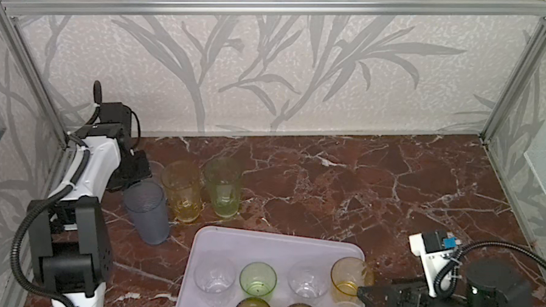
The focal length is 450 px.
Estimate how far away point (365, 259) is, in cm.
98.1
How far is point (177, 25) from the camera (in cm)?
103.1
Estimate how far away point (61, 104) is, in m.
1.191
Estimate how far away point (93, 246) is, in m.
0.609
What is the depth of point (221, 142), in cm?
123.6
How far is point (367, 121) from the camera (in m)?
1.258
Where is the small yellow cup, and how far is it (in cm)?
(345, 280), 92.9 cm
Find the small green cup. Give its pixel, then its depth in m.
(256, 278), 0.930 m
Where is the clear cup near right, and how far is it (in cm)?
(307, 282), 95.5 cm
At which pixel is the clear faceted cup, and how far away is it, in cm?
(215, 273), 89.8 cm
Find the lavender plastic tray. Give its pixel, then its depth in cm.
(270, 292), 86.4 cm
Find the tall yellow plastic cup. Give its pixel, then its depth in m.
(186, 193), 0.998 m
